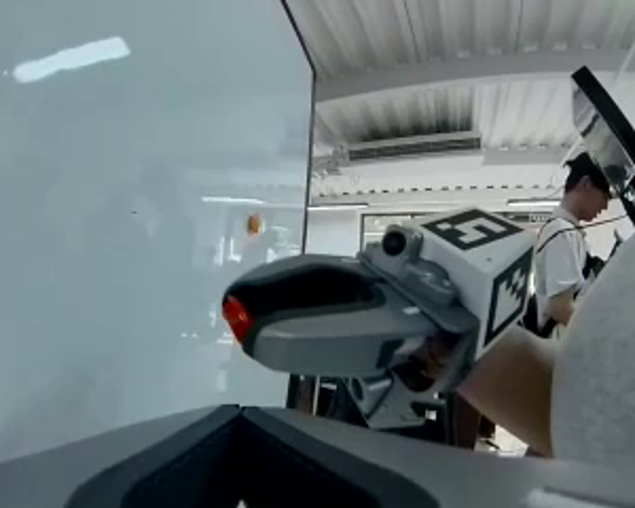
From this vantage point, how far off is pixel 274,373? Write numbers in words.
sixty-two centimetres
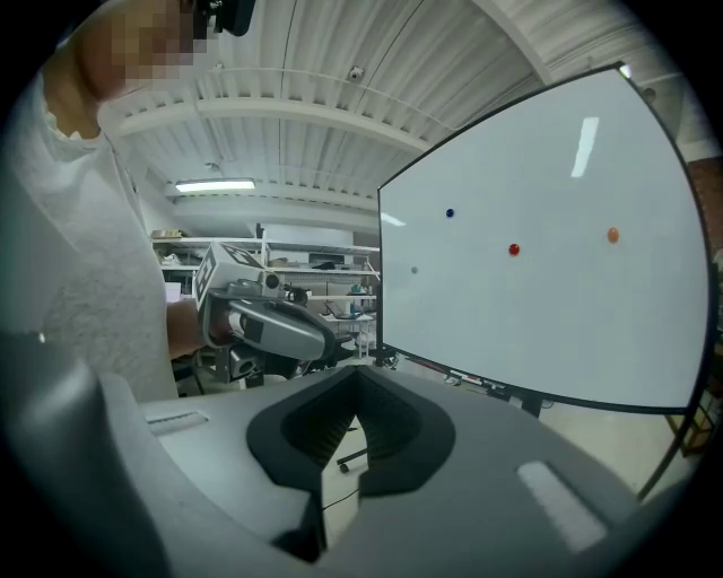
From this vantage point, how far off is pixel 403,259? Write numbers in words.
seventy-seven centimetres
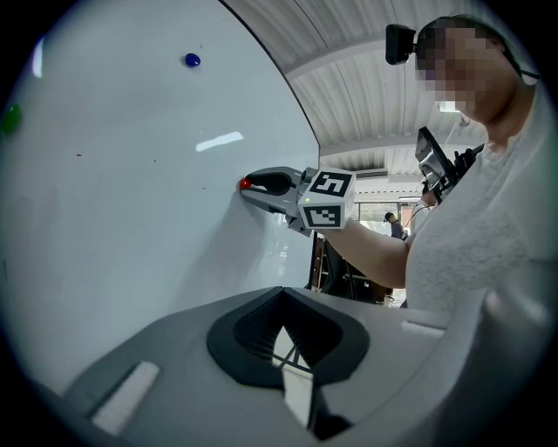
From this vantage point, how far off is pixel 165,237? Write numbers in words.
fourteen centimetres
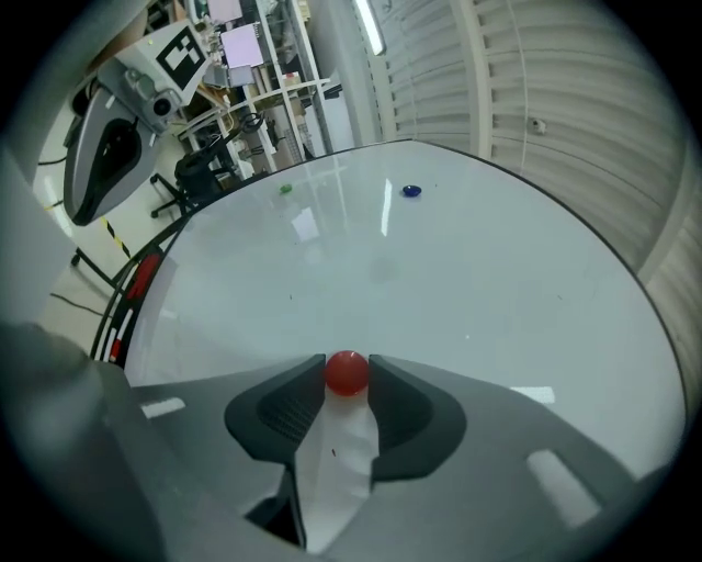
From this vantage point, how far off is pixel 466,223? Write numbers in words.
eighteen centimetres
